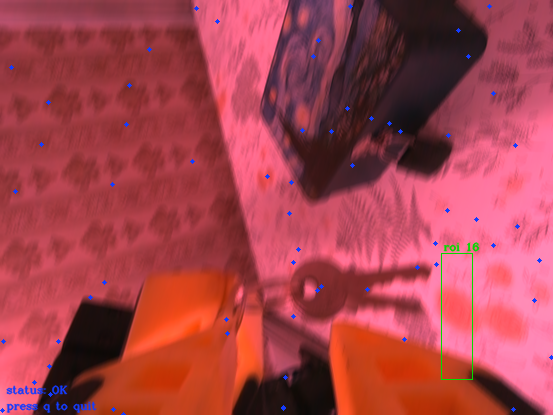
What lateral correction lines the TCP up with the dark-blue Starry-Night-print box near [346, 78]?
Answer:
Right 4.7 centimeters
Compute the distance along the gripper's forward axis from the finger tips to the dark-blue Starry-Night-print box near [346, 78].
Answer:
17.9 centimeters
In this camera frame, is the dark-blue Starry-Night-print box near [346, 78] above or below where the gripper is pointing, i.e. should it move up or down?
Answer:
Up
